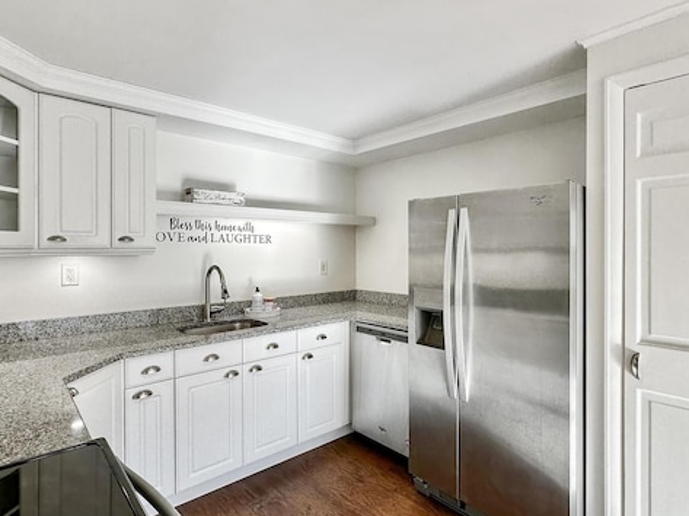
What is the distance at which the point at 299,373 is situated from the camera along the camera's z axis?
9.13ft

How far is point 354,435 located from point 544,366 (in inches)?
70.4

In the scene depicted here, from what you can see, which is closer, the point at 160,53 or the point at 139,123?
the point at 160,53

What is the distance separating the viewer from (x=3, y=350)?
2090 millimetres

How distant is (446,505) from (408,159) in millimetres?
2508

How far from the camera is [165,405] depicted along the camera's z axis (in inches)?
87.5

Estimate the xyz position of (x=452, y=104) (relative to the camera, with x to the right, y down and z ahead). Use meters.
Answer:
(0.67, -0.94, 2.57)

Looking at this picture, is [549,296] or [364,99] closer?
[549,296]

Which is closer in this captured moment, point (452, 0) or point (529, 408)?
point (452, 0)

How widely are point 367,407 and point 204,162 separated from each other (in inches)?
82.0

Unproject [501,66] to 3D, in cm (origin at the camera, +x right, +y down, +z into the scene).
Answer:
(78, -95, 206)

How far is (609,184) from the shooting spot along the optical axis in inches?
67.6

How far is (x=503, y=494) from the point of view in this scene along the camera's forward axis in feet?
6.50

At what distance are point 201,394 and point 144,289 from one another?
846 millimetres

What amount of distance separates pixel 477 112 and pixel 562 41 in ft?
2.51

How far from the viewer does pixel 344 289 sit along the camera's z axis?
3.86 metres

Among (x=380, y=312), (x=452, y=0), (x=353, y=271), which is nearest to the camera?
(x=452, y=0)

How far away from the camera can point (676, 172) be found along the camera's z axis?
5.10ft

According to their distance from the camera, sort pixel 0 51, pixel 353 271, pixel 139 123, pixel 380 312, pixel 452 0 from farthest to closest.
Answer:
pixel 353 271
pixel 380 312
pixel 139 123
pixel 0 51
pixel 452 0

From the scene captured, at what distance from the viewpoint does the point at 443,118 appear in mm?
2751

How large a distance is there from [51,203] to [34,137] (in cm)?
32

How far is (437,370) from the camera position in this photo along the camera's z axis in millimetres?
2287

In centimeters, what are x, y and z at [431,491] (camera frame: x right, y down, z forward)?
(50, 133, 233)
